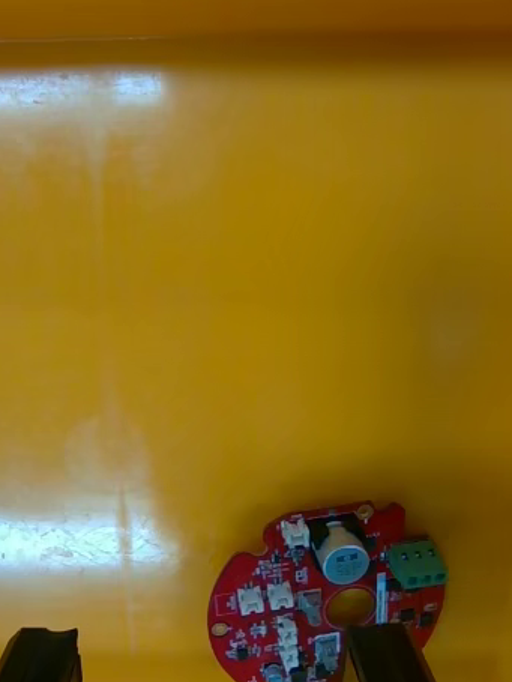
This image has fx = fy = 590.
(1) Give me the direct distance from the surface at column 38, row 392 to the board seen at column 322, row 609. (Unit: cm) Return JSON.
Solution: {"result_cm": 12.9}
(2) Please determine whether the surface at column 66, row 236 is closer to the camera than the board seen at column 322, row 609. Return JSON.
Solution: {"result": true}
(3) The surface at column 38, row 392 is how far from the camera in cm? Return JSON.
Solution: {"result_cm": 19.8}
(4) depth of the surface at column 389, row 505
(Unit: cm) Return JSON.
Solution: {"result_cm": 21.2}
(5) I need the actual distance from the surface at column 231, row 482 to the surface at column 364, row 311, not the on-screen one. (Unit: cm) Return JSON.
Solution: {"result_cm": 7.6}
